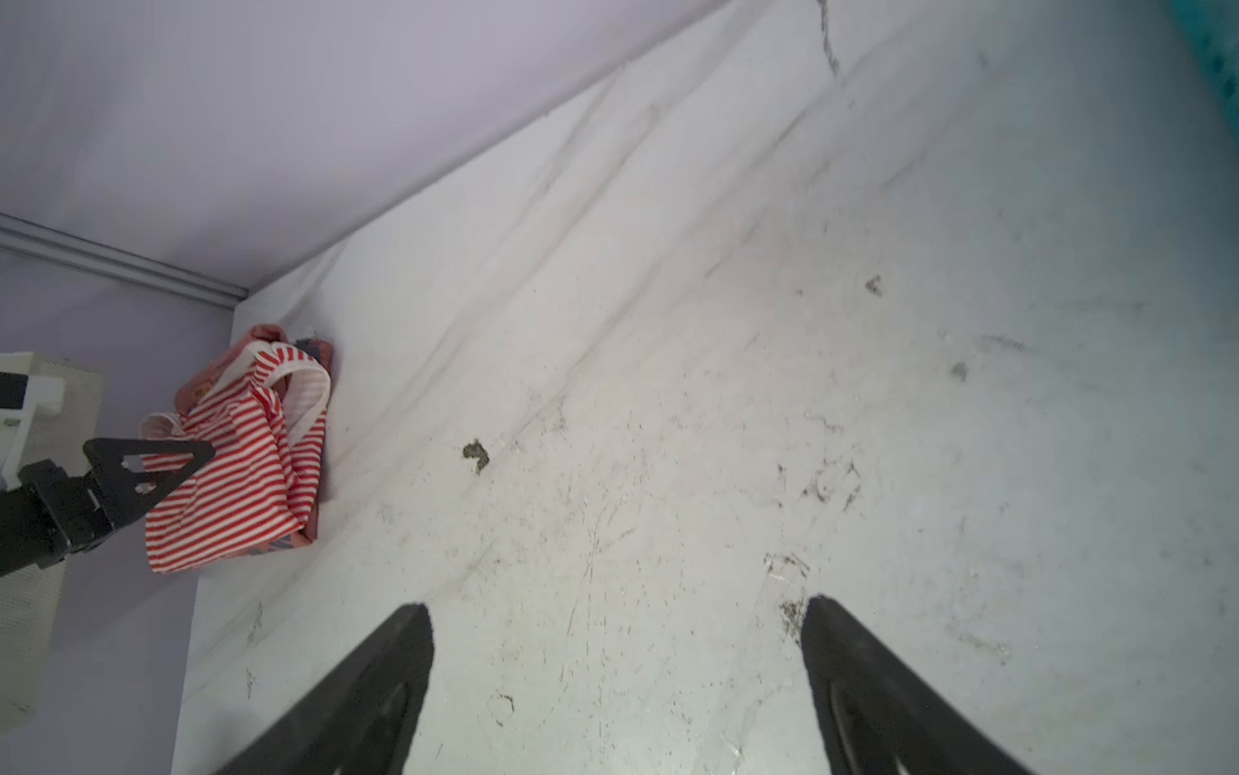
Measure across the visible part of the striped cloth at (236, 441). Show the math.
Physical span ≈ 19.2 cm
Opposite edges: (232, 362), (242, 552)
Span in pixels = √((242 − 232)² + (552 − 362)²) = 190 px
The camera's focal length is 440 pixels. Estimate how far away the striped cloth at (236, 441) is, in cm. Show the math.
Distance = focal length × physical span ÷ span in pixels = 440 × 19.2 ÷ 190 = 44.5 cm
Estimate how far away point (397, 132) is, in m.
0.44
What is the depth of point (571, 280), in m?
0.34
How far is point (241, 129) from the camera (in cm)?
42.1
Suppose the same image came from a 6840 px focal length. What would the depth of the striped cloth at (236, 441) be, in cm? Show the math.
Distance = focal length × physical span ÷ span in pixels = 6840 × 19.2 ÷ 190 = 691.2 cm
